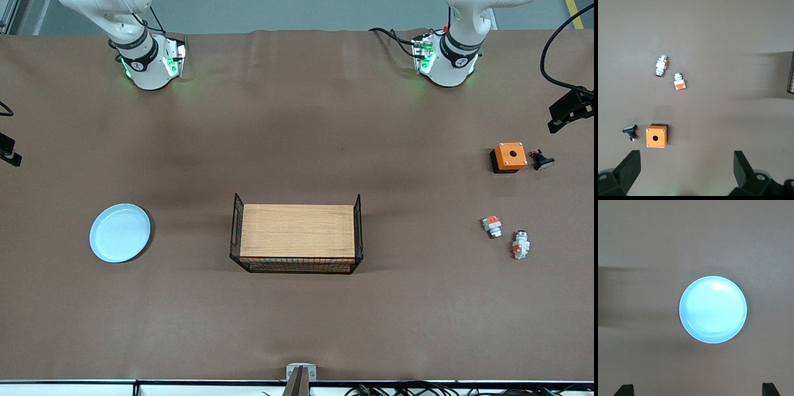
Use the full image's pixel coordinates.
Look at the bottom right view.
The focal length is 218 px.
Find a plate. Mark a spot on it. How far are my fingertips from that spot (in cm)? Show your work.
Where the fingertips would meet: at (698, 387), depth ≈ 16.4 cm
Plate: at (712, 309), depth ≈ 60.7 cm
Forward = object depth - fingertip depth = 60.7 - 16.4 = 44.3 cm
Right of the fingertips ≈ 1.1 cm
Down from the fingertips ≈ -5.7 cm
Straight-line distance = √(forward² + right² + down²) = √(44.3² + 1.1² + (-5.7)²) = 44.7 cm
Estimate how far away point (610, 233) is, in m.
0.604
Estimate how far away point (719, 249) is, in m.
0.593
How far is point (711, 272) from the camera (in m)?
0.601
